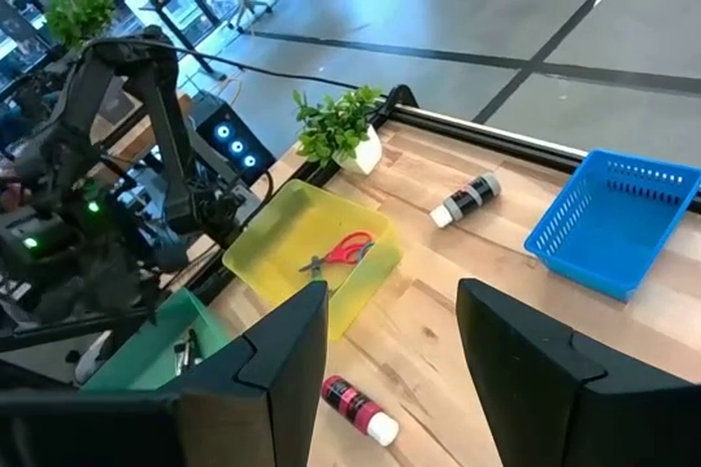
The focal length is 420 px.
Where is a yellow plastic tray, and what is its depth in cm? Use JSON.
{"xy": [307, 219], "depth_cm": 75.2}
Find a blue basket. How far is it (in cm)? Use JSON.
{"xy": [606, 225], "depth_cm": 48.1}
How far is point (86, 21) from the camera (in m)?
1.42
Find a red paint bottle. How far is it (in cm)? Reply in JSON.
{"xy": [344, 397], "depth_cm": 47.4}
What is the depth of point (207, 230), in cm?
67.8
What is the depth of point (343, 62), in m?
3.01
